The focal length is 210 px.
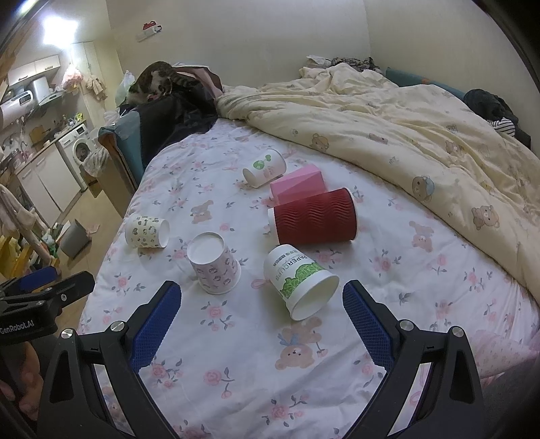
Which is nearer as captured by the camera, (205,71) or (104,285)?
(104,285)

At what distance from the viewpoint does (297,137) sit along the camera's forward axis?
54.4cm

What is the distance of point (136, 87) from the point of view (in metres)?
0.74

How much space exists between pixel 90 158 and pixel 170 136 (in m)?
0.40

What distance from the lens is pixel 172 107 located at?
2.625 ft

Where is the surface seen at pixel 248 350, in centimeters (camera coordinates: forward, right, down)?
(21.8, -1.5, 15.1)

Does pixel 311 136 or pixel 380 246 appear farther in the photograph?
pixel 311 136

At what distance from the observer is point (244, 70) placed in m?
1.23

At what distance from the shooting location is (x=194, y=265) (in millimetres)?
251

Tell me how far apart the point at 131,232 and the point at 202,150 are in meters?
0.40

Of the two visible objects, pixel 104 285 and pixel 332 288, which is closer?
pixel 332 288

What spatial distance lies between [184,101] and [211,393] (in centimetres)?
120.6

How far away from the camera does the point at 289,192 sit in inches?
14.92

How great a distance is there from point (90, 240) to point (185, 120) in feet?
3.73

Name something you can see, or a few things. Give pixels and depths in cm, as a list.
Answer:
- pink faceted cup (297,186): 37.7 cm
- green leaf (265,167): 43.2 cm
- cat (152,81): 73.0 cm
- cream bear-print duvet (422,135): 41.0 cm
- red ribbed cup (314,216): 28.7 cm
- yellow animal-print cup (147,231): 32.8 cm

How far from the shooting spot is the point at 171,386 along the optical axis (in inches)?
7.21

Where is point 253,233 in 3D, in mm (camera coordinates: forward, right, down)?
(359, -13, 14)

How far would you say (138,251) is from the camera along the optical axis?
358mm
